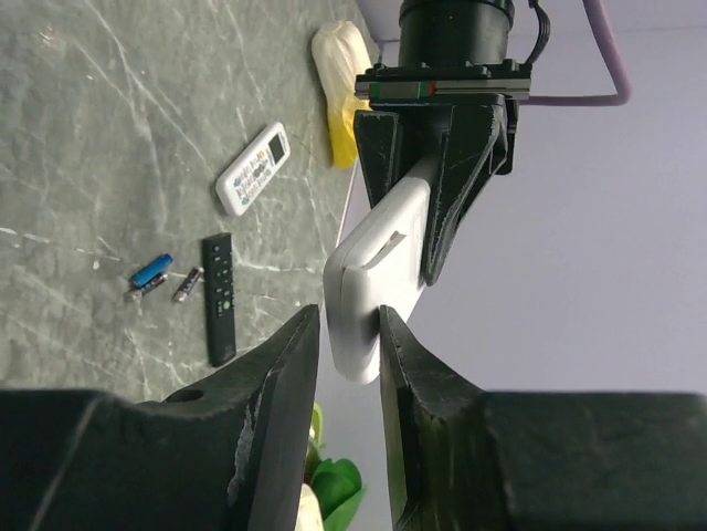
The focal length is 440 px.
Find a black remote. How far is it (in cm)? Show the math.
Pixel: (217, 259)
Endpoints: (205, 301), (233, 299)
Apparent span = √((233 − 205)² + (301 − 299)²) = 28 px
True span ≈ 3.2 cm
Depth = focal length × true span / apparent span = 440 × 3.2 / 28 = 50.3 cm
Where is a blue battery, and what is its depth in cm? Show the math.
Pixel: (158, 266)
Endpoints: (133, 285), (171, 256)
Apparent span = √((171 − 133)² + (285 − 256)²) = 48 px
True span ≈ 4.4 cm
Depth = focal length × true span / apparent span = 440 × 4.4 / 48 = 40.3 cm
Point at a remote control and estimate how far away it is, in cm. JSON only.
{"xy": [244, 179], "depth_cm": 47.6}
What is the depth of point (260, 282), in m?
0.573
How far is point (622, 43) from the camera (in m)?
0.726
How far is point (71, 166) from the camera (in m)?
0.317
